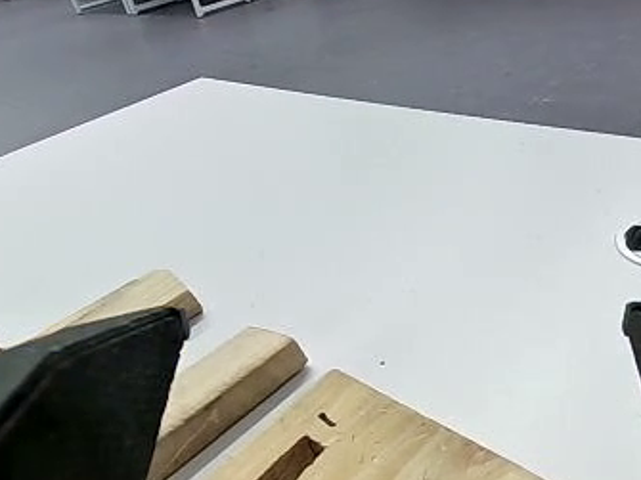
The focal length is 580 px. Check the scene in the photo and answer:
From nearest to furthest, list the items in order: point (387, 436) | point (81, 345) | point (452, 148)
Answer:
1. point (81, 345)
2. point (387, 436)
3. point (452, 148)

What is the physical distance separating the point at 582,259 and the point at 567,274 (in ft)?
0.06

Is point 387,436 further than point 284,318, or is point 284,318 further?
point 284,318

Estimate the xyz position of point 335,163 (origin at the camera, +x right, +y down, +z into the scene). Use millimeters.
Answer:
(15, -68, 528)

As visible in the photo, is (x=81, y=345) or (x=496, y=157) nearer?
(x=81, y=345)

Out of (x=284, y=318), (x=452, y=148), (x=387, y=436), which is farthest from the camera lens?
(x=452, y=148)

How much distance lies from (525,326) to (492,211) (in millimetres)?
122

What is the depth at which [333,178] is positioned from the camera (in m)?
0.50

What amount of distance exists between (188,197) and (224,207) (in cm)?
5.0

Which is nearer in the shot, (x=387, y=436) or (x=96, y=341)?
(x=96, y=341)

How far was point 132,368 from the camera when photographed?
0.276 ft

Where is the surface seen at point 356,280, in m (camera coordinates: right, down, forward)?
(0.023, 0.025, 0.365)

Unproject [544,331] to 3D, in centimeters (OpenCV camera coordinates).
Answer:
(11.5, 4.7, 28.4)

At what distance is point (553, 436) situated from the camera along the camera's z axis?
23.0 centimetres

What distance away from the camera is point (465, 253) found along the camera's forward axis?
0.36 m

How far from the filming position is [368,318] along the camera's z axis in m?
0.33

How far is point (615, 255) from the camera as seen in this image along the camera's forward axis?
320 mm

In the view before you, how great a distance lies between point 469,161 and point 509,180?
51 mm

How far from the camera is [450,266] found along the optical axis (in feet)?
1.16

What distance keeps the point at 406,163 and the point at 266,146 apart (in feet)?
0.56

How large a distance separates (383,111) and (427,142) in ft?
0.34

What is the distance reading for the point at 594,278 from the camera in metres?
0.31

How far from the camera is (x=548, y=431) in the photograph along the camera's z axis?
233 mm
